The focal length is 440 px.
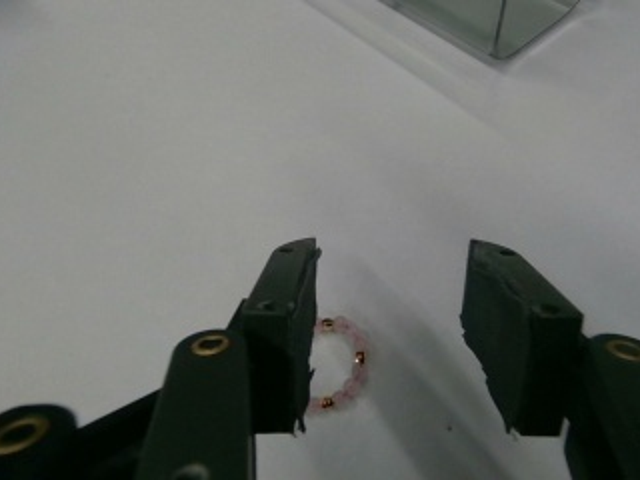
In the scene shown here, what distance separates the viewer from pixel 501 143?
0.493 ft

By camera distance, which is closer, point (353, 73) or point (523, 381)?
point (523, 381)

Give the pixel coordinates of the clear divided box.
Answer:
(499,21)

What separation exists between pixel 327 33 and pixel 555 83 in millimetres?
100

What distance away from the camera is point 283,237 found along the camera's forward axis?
0.15 m

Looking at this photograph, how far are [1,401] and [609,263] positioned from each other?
0.19 meters

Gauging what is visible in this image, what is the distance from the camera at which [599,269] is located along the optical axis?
0.12 m

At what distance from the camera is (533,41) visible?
171mm

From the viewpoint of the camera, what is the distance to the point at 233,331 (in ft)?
0.23

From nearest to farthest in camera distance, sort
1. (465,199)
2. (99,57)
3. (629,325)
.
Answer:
(629,325) → (465,199) → (99,57)

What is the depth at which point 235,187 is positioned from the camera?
0.16 meters

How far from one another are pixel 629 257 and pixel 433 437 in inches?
3.07

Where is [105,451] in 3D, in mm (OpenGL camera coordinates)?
(-30, -29, -62)

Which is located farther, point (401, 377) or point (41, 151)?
point (41, 151)

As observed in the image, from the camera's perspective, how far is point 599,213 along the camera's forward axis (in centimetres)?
13.0

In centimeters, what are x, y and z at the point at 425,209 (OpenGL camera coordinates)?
(3.5, 1.0, -14.3)

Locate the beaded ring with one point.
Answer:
[343, 367]

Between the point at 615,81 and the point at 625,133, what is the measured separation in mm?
26

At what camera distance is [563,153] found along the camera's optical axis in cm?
14.4
